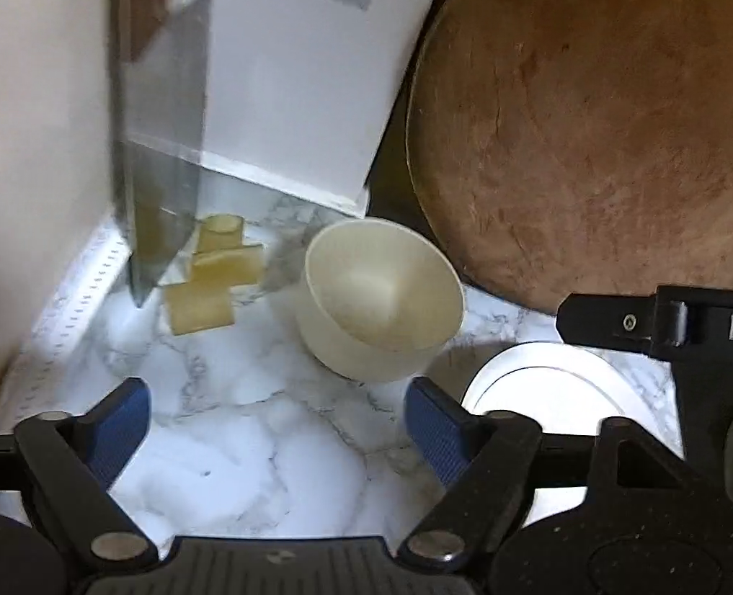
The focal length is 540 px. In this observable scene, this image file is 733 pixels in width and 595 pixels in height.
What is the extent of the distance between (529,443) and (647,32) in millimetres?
274

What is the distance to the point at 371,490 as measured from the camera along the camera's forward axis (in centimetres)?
32.2

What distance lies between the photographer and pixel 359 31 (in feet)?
0.957

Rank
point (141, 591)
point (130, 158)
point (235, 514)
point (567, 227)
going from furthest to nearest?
point (567, 227)
point (235, 514)
point (130, 158)
point (141, 591)

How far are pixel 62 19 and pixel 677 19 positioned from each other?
315 millimetres

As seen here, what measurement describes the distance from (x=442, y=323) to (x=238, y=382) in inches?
5.58

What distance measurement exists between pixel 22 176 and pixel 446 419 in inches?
7.12

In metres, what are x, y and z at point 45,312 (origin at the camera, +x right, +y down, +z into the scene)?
(-0.164, 0.010, 0.243)

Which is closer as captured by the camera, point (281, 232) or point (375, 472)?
point (375, 472)

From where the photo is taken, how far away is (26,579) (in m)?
0.047

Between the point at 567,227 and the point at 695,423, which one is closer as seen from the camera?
the point at 567,227

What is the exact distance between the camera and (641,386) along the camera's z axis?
0.459m

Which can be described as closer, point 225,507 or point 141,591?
point 141,591

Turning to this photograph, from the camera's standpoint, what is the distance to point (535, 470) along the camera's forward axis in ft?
0.313

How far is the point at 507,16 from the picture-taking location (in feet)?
0.858

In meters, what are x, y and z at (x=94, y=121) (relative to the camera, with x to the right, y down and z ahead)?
(-0.130, -0.085, 0.227)

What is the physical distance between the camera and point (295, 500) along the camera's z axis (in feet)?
0.993

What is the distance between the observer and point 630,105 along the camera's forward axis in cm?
29.6

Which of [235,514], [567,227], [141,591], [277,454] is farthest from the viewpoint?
[567,227]

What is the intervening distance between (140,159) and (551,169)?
10.20 inches

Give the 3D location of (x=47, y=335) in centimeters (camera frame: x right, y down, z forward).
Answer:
(-16.3, 2.2, 24.4)

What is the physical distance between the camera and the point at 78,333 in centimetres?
25.9

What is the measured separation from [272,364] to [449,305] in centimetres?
12.7
